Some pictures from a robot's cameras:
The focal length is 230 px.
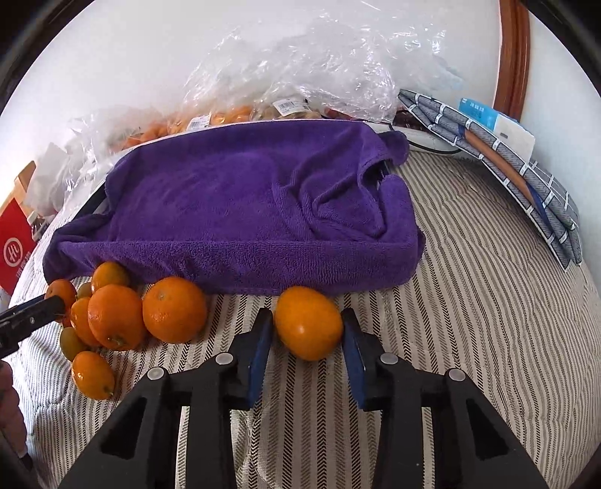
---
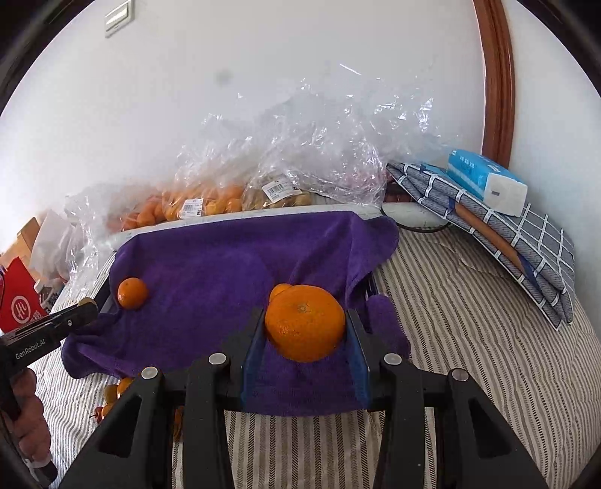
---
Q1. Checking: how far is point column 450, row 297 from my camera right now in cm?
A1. 20

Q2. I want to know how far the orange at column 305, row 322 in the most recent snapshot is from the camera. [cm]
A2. 10

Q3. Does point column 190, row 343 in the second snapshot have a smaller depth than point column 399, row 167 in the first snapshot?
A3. yes

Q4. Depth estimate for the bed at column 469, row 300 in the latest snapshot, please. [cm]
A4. 19

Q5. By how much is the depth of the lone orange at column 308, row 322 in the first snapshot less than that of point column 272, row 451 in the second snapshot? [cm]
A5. 2

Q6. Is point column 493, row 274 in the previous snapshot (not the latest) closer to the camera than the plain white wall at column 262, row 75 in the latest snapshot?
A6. yes

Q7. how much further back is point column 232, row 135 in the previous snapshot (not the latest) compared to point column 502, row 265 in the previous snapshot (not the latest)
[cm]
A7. 11

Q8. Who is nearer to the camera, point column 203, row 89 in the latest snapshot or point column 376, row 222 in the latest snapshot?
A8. point column 376, row 222 in the latest snapshot

